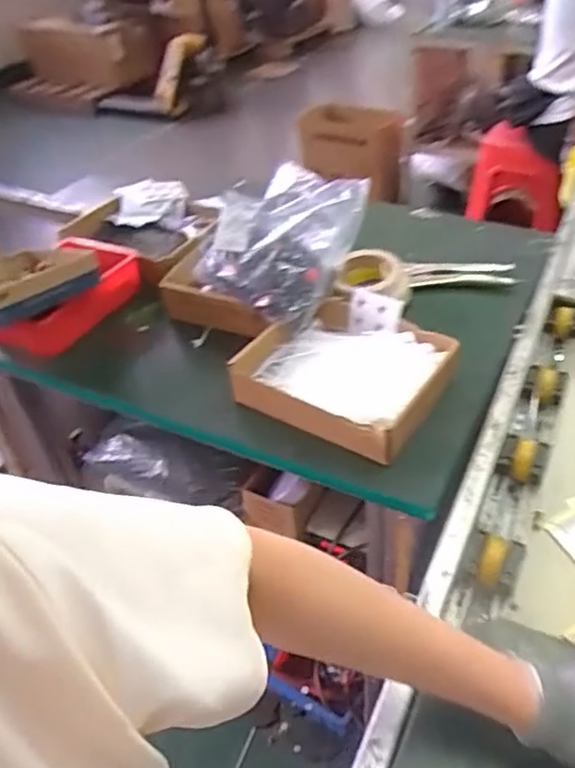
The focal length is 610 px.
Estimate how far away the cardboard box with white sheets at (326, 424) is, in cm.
73.1
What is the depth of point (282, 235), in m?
0.752
